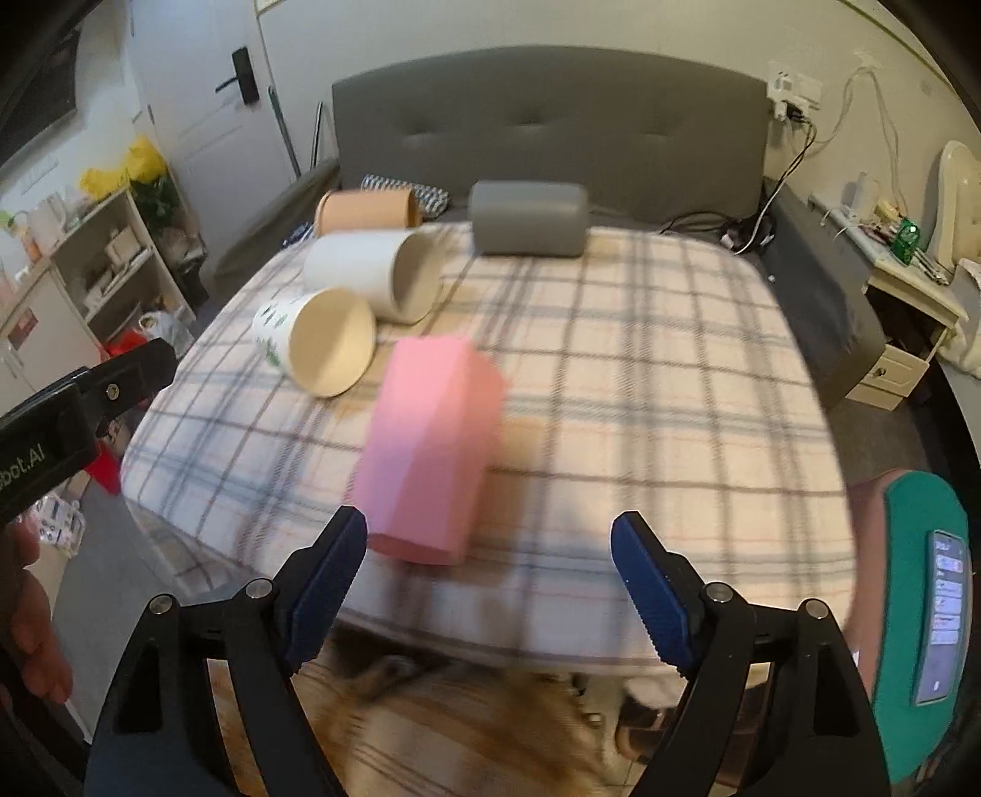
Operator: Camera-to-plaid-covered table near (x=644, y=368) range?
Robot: 0.237 meters
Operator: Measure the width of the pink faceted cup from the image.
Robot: 0.057 meters
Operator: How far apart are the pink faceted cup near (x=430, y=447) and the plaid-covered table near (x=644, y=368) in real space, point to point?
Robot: 0.159 meters
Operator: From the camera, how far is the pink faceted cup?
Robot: 0.152 meters
